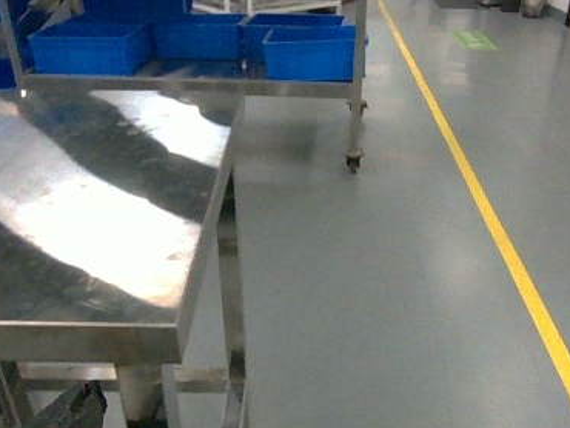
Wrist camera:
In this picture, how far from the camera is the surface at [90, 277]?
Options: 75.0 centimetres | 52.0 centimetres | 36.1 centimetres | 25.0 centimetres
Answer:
52.0 centimetres
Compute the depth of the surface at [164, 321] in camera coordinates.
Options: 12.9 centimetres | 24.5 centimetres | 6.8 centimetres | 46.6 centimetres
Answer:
46.6 centimetres
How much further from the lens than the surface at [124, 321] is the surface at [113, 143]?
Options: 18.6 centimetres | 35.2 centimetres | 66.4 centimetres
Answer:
35.2 centimetres
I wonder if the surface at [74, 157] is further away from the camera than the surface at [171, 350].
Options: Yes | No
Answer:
Yes
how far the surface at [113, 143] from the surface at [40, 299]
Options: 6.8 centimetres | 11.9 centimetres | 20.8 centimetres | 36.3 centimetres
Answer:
36.3 centimetres
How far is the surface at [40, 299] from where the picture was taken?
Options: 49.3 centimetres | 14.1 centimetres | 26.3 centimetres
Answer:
49.3 centimetres
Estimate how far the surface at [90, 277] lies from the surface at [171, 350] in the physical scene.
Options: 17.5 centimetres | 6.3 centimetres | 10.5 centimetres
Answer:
10.5 centimetres
